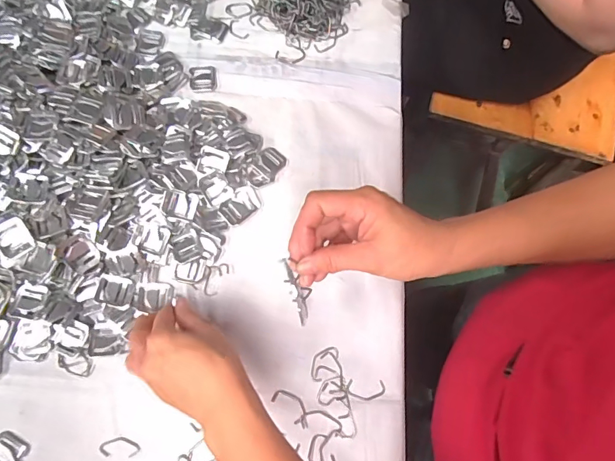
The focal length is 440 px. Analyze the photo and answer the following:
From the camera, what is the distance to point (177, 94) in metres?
0.517

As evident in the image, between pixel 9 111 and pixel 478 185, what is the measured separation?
1283mm

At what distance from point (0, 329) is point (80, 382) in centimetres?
9.6

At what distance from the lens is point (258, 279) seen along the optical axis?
46.2cm

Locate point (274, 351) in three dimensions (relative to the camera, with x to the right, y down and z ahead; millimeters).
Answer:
(-33, 121, 443)

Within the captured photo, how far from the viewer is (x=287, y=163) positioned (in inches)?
19.73

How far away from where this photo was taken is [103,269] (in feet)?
1.462

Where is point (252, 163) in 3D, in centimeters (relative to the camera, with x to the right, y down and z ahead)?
(-6.2, -7.5, 49.3)

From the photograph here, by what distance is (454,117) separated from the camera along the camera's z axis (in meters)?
0.715

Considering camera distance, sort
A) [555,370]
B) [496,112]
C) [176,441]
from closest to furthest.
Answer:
[555,370] → [176,441] → [496,112]

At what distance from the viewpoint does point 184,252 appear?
17.95 inches

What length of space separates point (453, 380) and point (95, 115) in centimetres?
43.8

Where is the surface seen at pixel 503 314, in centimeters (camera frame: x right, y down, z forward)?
(16.9, 7.2, 38.3)

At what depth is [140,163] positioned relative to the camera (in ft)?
1.538

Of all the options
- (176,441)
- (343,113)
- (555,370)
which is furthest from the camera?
(343,113)

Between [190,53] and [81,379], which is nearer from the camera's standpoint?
[81,379]

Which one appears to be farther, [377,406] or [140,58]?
[140,58]

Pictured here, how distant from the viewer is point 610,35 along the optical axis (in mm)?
450

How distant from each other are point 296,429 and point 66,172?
0.342 metres

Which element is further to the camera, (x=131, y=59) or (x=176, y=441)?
(x=131, y=59)

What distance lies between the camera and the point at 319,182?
495 mm

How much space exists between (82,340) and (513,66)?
0.708 metres

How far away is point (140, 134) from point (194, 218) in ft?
0.345
